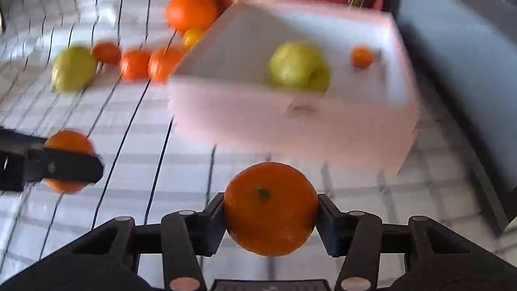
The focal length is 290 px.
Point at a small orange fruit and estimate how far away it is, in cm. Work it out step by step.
Location: (361, 56)
Edge pixels: (351, 50), (371, 64)
Apparent size = sqrt((371 - 351)**2 + (64 - 50)**2) = 24 px
Physical size ~ 3.0 cm
Depth = focal length * physical size / apparent size = 290 * 3.0 / 24 = 36.2 cm
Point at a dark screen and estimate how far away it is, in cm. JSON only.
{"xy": [481, 55], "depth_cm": 20.2}
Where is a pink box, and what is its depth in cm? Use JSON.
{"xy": [287, 122], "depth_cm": 21.9}
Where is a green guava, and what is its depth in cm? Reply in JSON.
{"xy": [73, 68], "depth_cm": 28.5}
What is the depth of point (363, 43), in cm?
34.9
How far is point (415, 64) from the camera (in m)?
0.33
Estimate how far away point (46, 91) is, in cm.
32.2
